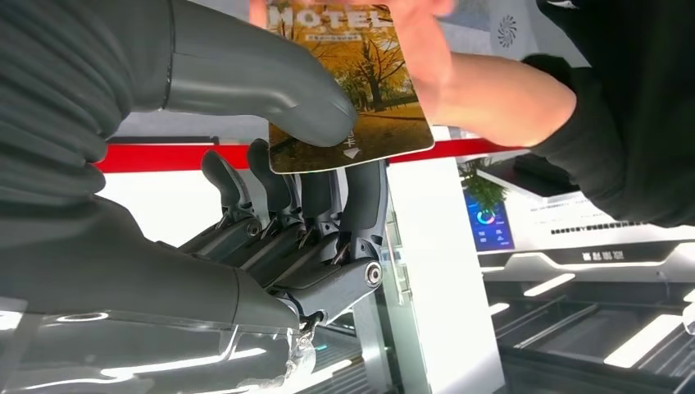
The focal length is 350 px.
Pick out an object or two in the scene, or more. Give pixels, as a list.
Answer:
- card [360, 91]

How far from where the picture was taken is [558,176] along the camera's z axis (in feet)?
2.72
